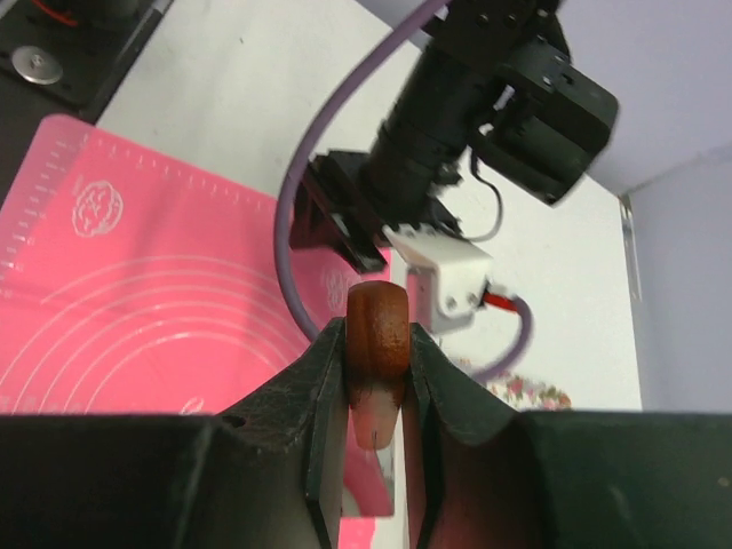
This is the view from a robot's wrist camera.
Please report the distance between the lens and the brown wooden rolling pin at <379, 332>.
10.7 centimeters.

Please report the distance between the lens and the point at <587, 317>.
65.2 centimeters.

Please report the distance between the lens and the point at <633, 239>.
82.3 centimeters.

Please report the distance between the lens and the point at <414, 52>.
63.9 centimeters.

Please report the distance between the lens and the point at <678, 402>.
66.1 centimeters.

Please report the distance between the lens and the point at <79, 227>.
34.4 centimeters.

